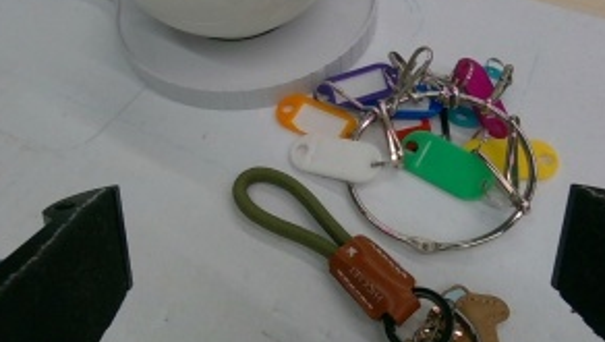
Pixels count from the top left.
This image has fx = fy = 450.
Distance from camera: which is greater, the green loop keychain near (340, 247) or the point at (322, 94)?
The point at (322, 94)
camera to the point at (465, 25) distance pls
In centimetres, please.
28.8 centimetres
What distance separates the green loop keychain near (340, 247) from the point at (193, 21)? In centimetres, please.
13.5 centimetres
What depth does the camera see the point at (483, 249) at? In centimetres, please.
20.5 centimetres
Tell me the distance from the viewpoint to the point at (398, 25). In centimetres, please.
29.0 centimetres
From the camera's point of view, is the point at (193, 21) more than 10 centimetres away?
Yes
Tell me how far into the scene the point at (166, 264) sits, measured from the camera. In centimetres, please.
20.6 centimetres
